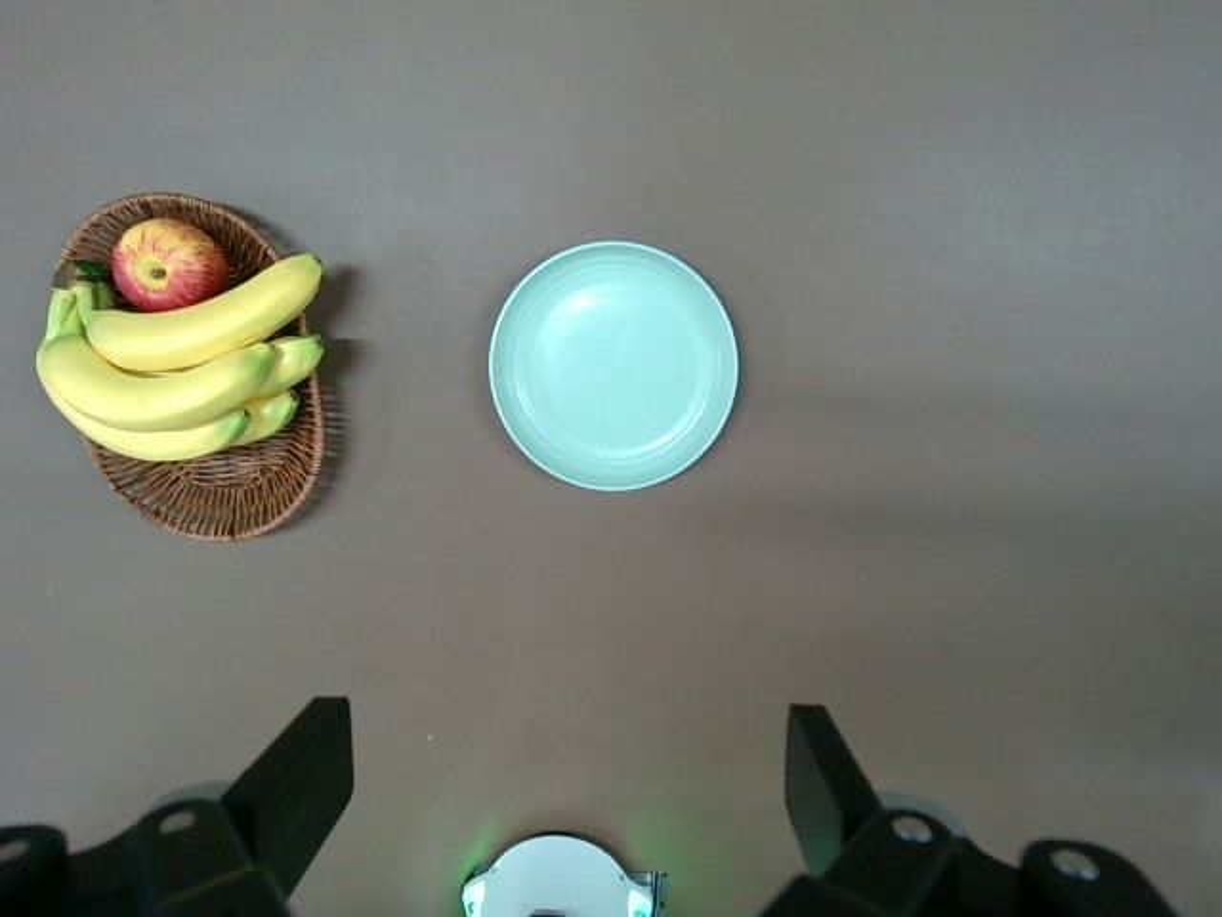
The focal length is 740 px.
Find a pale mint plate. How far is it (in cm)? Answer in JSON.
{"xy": [613, 362], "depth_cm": 60.9}
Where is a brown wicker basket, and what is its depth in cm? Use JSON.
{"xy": [231, 495], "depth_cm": 63.8}
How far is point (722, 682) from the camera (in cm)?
68.2
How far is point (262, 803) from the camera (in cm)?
11.4
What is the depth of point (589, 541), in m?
0.65
